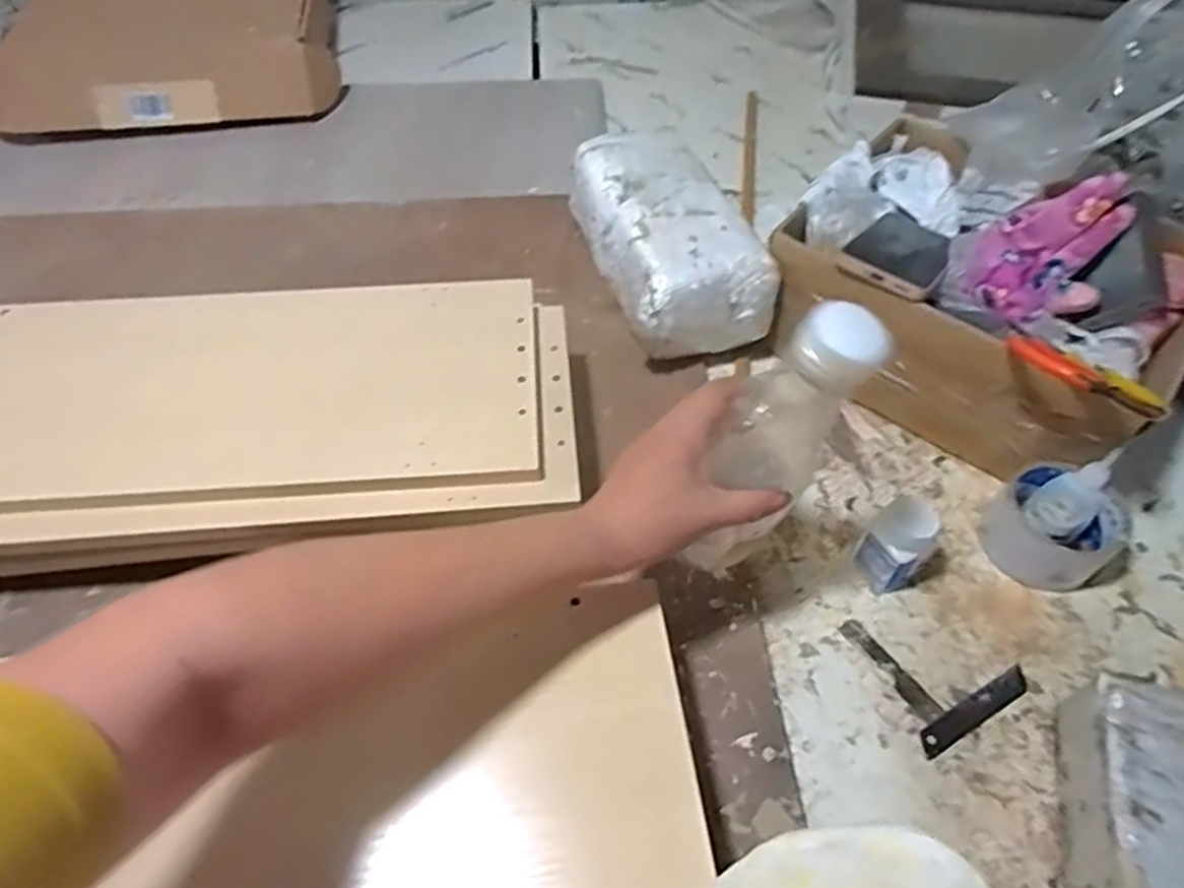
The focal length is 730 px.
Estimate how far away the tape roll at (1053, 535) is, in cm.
54.7
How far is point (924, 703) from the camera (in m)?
0.51
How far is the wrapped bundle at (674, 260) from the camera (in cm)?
69.4
